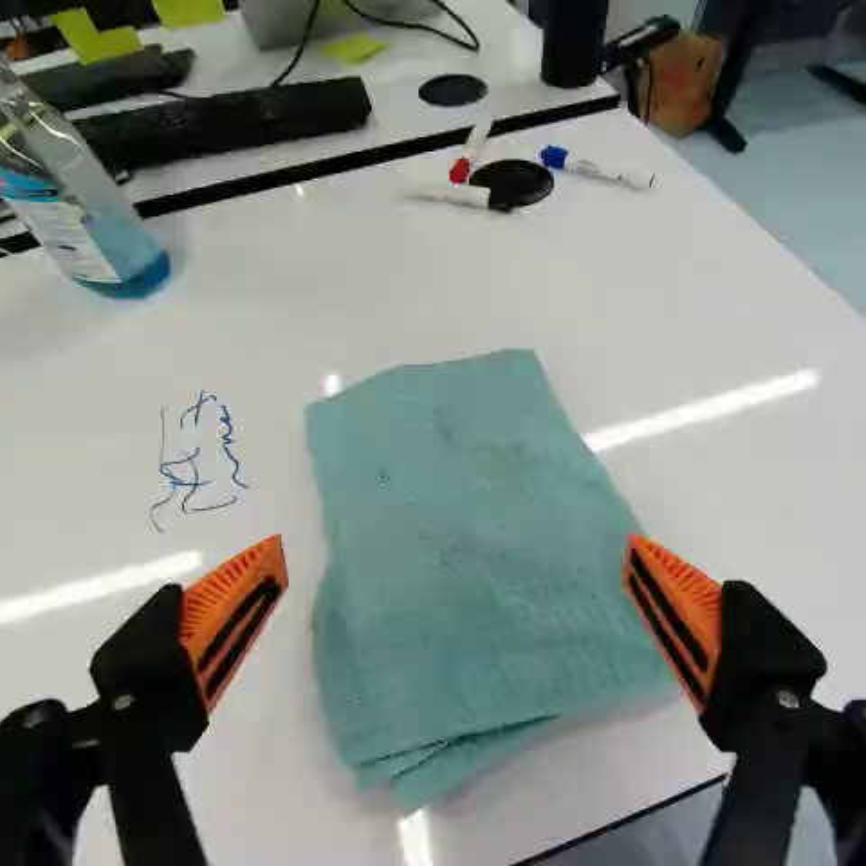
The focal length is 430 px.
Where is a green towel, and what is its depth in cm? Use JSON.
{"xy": [460, 614], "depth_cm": 22.4}
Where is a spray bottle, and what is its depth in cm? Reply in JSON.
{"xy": [92, 208], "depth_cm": 33.1}
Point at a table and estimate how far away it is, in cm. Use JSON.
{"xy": [18, 450], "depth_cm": 31.9}
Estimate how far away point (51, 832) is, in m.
0.088
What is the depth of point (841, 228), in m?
1.571
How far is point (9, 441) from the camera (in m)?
0.324
